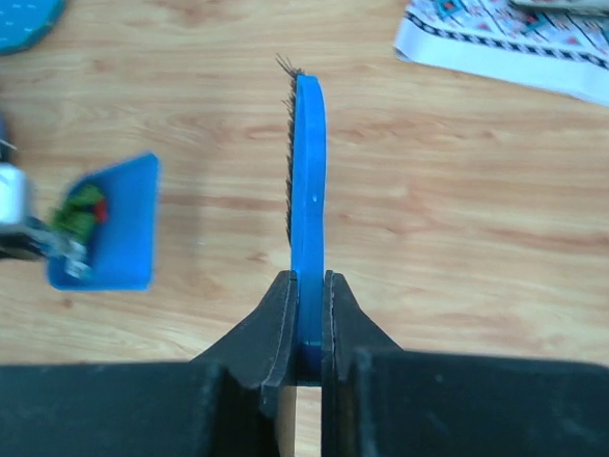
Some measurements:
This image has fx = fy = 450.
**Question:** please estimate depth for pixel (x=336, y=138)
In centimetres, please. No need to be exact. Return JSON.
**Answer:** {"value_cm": 53}

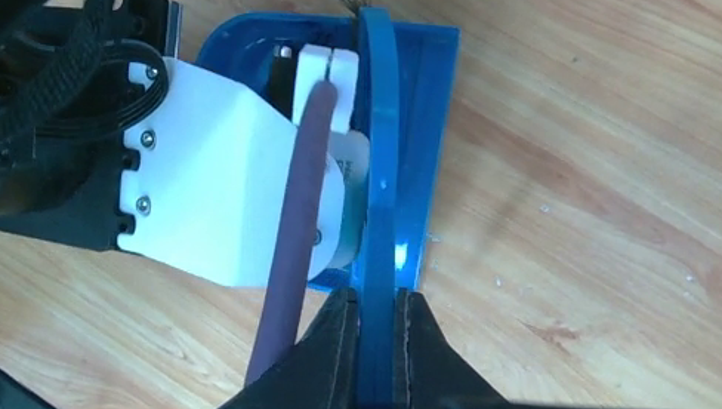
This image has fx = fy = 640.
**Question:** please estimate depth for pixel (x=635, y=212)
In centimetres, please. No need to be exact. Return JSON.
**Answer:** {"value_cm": 27}

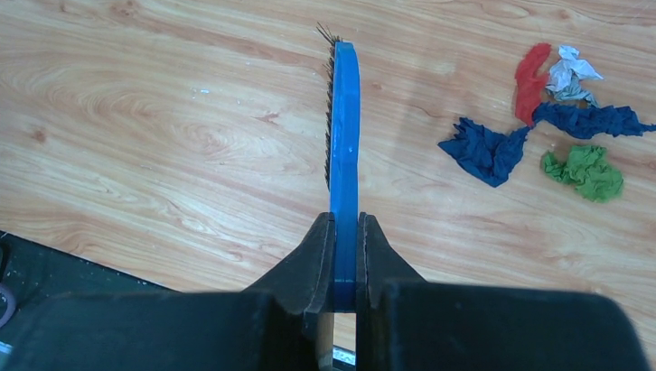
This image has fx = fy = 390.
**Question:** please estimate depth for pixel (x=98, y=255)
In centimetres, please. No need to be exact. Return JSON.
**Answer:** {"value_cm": 43}

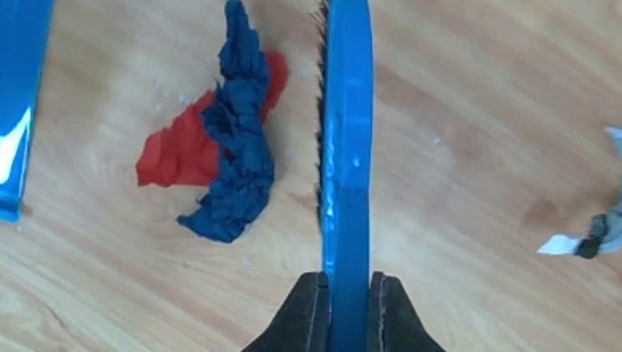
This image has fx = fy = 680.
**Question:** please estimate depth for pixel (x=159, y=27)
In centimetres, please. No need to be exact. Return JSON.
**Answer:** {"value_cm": 31}

